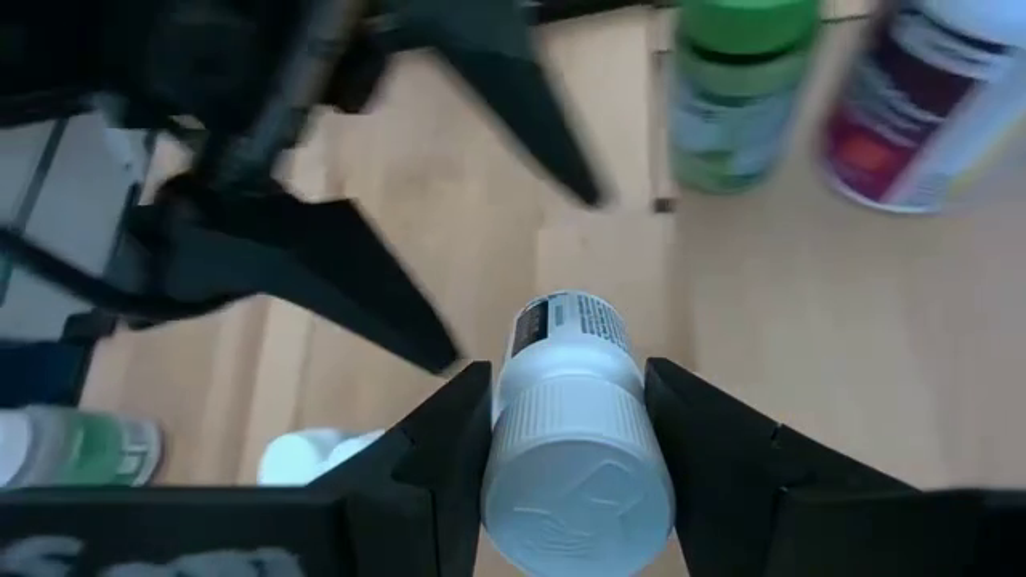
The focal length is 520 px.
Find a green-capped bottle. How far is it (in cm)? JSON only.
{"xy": [736, 84], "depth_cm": 16.6}
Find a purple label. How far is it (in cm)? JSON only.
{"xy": [933, 98], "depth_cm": 15.0}
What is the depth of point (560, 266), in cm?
39.0
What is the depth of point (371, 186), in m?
0.460
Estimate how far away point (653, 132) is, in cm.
40.9
